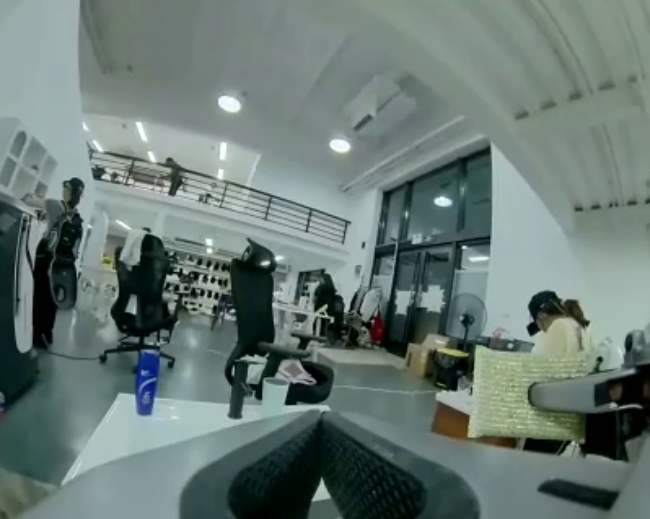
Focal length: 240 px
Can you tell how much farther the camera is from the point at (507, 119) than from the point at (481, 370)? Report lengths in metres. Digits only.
1.30
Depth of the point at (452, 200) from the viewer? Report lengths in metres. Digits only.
4.72
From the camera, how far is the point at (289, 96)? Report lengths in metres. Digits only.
4.92
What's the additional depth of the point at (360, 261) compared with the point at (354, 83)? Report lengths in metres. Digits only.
1.97
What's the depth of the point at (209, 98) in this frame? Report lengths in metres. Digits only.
4.81
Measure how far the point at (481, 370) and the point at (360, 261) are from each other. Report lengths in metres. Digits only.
6.18
